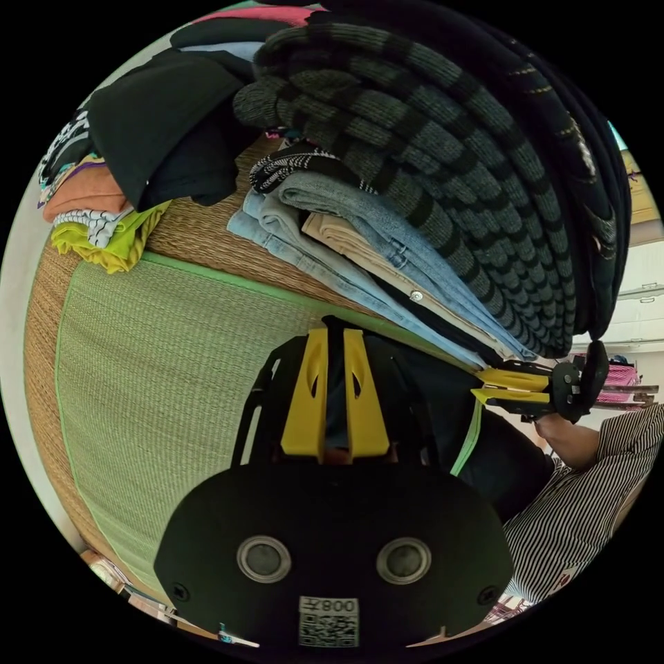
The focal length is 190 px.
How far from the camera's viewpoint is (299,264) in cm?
19.7

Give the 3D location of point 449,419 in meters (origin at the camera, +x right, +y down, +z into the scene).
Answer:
(0.168, 0.118, 0.242)

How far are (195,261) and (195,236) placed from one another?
33 millimetres

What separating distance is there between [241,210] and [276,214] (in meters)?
0.063

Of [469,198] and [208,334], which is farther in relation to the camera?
[208,334]

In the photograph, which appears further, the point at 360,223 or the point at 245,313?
the point at 245,313

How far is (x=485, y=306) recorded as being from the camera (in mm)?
124

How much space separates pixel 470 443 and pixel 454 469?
0.170ft

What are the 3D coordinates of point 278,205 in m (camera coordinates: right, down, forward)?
(-0.050, -0.116, 0.141)

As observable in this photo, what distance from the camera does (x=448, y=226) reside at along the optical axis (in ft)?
0.287

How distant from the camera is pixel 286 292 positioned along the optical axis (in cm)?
20.3

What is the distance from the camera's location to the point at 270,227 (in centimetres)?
16.0

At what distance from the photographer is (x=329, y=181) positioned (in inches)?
3.76

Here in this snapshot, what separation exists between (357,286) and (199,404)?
0.214 meters

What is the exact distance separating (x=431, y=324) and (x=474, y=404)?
0.551ft

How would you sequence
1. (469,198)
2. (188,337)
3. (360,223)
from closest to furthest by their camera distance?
(469,198) < (360,223) < (188,337)

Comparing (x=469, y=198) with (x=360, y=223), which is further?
(x=360, y=223)

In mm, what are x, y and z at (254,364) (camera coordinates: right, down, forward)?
(-83, 26, 190)

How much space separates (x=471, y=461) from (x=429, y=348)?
231 mm

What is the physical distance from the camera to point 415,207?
0.083 metres

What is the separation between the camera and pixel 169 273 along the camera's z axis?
0.163 metres

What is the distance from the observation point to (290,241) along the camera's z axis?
176 mm

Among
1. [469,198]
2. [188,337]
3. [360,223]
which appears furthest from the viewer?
[188,337]
